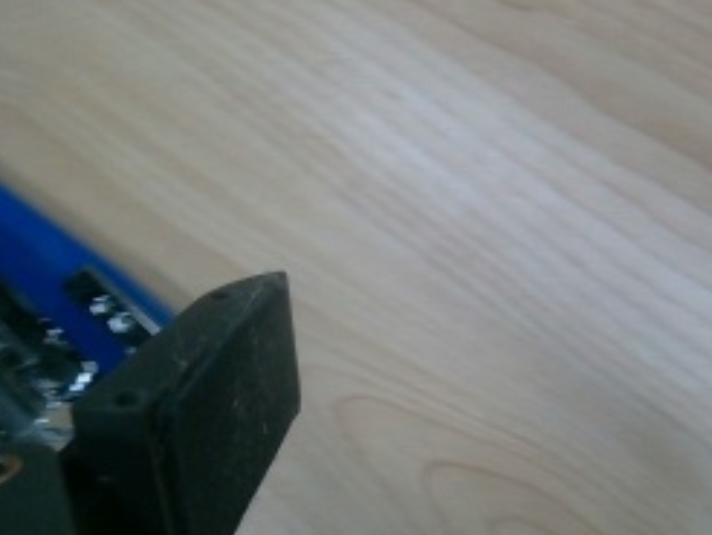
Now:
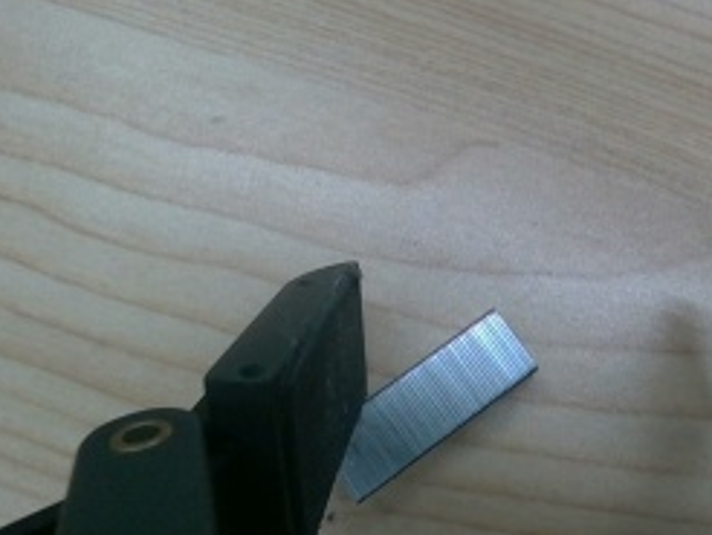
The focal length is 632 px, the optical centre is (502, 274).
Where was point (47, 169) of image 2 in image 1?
[647, 179]
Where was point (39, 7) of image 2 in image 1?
[654, 75]
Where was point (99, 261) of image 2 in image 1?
[673, 245]
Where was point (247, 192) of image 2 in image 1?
out of view
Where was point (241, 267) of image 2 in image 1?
out of view
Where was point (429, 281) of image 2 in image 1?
out of view
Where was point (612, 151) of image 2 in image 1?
out of view
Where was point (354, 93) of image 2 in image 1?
out of view
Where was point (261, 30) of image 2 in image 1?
out of view
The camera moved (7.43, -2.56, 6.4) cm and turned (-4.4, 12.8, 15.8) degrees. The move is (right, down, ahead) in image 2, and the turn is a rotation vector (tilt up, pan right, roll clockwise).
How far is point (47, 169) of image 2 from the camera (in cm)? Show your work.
Match in image 1: (647, 179)
Lens distortion: small
Without the rotation = (647, 179) rotated by (4.4, -12.8, -15.8) degrees = (469, 115)
Shift in x = 469 - 47 = 422 px
Pixels from centre = 469 - 502 = -33 px
Depth = (focal length * move right - pixels from centre * move ahead) / shift = (632 * 7.43 - (-33) * 6.4) / 422 = (4695.76 - (-211.2)) / 422 = 4906.96 / 422 = 11.6 cm
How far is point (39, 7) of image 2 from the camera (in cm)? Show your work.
Match in image 1: (654, 75)
Lens distortion: small
Without the rotation = (654, 75) rotated by (4.4, -12.8, -15.8) degrees = (447, 10)
Shift in x = 447 - 39 = 408 px
Pixels from centre = 447 - 502 = -55 px
Depth = (focal length * move right - pixels from centre * move ahead) / shift = (632 * 7.43 - (-55) * 6.4) / 408 = (4695.76 - (-352)) / 408 = 5047.76 / 408 = 12.4 cm
